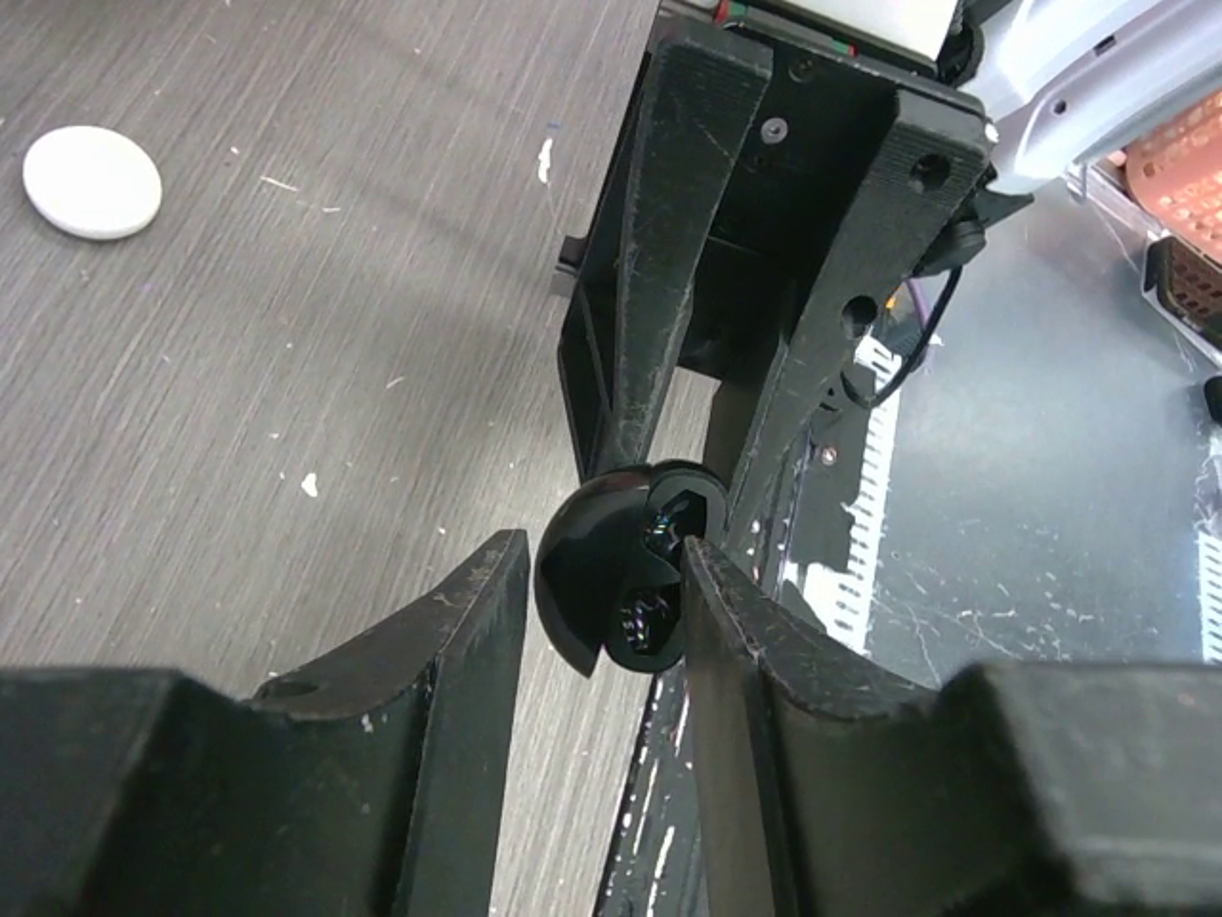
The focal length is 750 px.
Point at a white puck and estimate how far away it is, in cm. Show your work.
Pixel: (96, 186)
Endpoints: (92, 127), (92, 239)
Size in pixels = 239 - 127 = 112 px
Real size ≈ 4.8 cm
Depth = focal length * real size / size in pixels = 750 * 4.8 / 112 = 32.1 cm
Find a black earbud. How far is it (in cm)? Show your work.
Pixel: (613, 543)
Endpoints: (586, 675), (654, 466)
Size in pixels = sqrt((654 - 586)^2 + (675 - 466)^2) = 220 px
Real size ≈ 4.6 cm
Depth = focal length * real size / size in pixels = 750 * 4.6 / 220 = 15.7 cm
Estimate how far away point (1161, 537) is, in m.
0.606
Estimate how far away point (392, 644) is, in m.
0.088
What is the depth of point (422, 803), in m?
0.067
